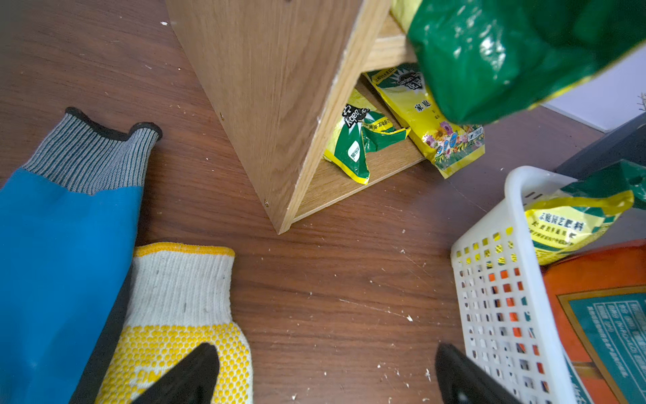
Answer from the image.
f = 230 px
Query: Does the gloves seen at [181, 298] appear on the left or right relative to the tool tip?
Result: left
Query: What's the along-axis gap between the gripper tips and the gloves seen at [181, 298]? [cm] Roughly is fine.
Result: 7
